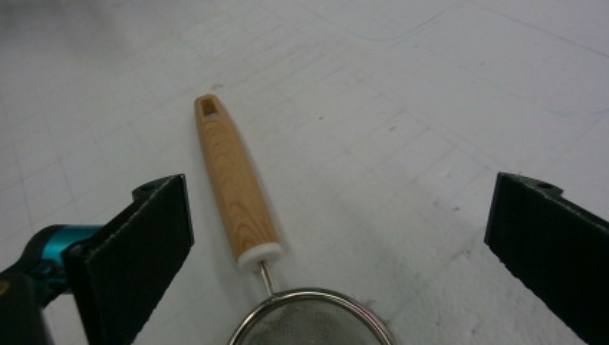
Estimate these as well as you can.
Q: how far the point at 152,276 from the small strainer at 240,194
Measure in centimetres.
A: about 8 cm
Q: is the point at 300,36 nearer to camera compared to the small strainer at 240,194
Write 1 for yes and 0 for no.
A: 0
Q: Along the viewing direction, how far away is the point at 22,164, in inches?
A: about 8 in
